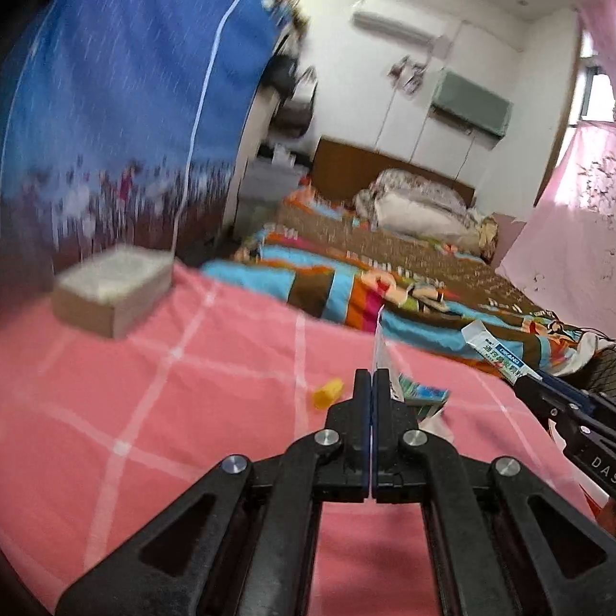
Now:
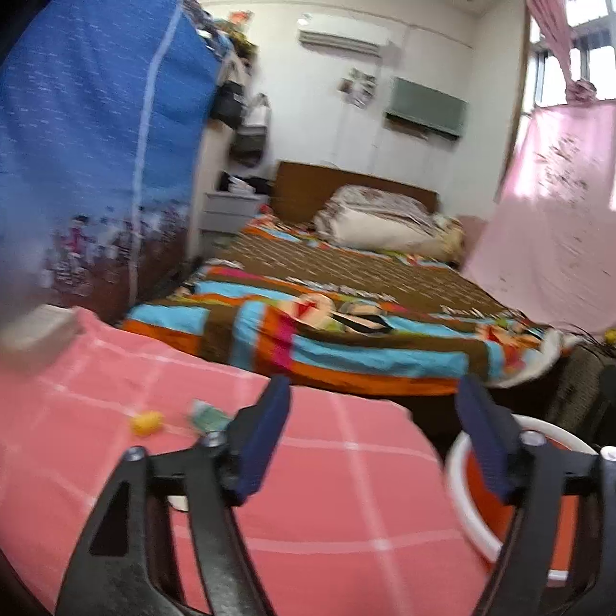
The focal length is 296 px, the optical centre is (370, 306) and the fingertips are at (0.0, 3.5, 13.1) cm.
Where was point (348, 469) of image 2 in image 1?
[510, 427]
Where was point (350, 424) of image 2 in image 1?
[492, 392]
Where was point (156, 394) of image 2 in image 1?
[321, 362]
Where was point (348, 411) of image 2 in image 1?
[485, 381]
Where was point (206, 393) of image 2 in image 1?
[365, 363]
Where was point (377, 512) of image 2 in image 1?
[538, 458]
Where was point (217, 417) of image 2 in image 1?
[408, 385]
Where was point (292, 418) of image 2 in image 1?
[450, 385]
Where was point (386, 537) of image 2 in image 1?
[550, 478]
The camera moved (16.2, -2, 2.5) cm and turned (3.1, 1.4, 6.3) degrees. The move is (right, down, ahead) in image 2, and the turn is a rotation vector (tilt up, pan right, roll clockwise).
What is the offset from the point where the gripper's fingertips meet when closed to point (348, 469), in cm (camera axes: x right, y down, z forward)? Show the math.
Match in image 1: (510, 427)
Lens distortion: too large to triangulate
Estimated depth ≈ 22.0 cm
Right of the camera ≈ -1.9 cm
Down from the camera ≈ 13.7 cm
From the fingertips = (right, down, depth) - fingertips = (-1.9, 13.7, 22.0) - (0.0, 3.5, 13.1) = (-1.9, 10.2, 8.9) cm
Between the fingers? no
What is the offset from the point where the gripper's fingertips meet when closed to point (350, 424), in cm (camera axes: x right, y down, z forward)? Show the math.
Match in image 1: (492, 392)
Lens distortion: too large to triangulate
Estimated depth ≈ 28.0 cm
Right of the camera ≈ -2.0 cm
Down from the camera ≈ 11.9 cm
From the fingertips = (right, down, depth) - fingertips = (-2.0, 11.9, 28.0) - (0.0, 3.5, 13.1) = (-2.0, 8.4, 14.9) cm
Between the fingers? no
